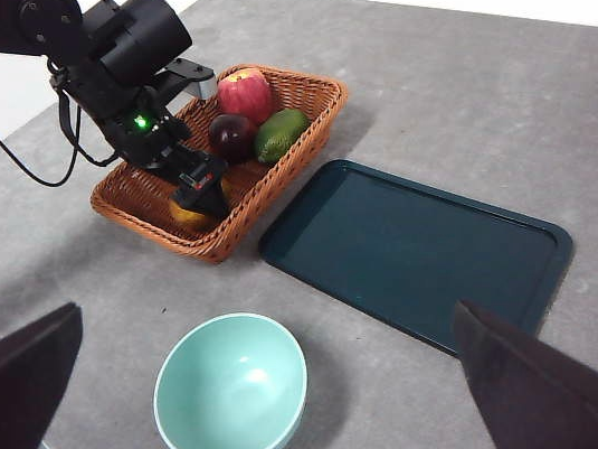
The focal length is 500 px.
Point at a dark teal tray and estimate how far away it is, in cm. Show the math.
Location: (398, 248)
Edge pixels: (277, 219), (548, 303)
Span in pixels = √((548 − 277)² + (303 − 219)²) = 284 px
True span ≈ 26.8 cm
Distance = focal length × true span / span in pixels = 500 × 26.8 / 284 = 47.2 cm
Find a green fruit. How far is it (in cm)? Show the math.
Location: (282, 130)
Edge pixels: (257, 157), (298, 110)
Span in pixels = √((298 − 257)² + (157 − 110)²) = 62 px
True span ≈ 7.4 cm
Distance = focal length × true span / span in pixels = 500 × 7.4 / 62 = 59.7 cm
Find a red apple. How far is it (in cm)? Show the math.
Location: (244, 91)
Edge pixels: (218, 96), (271, 96)
Span in pixels = 271 − 218 = 53 px
True span ≈ 6.6 cm
Distance = focal length × true span / span in pixels = 500 × 6.6 / 53 = 62.3 cm
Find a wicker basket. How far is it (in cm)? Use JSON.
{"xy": [130, 197], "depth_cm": 59.9}
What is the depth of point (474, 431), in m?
0.373
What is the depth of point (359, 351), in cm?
43.6
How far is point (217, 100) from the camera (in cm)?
66.3
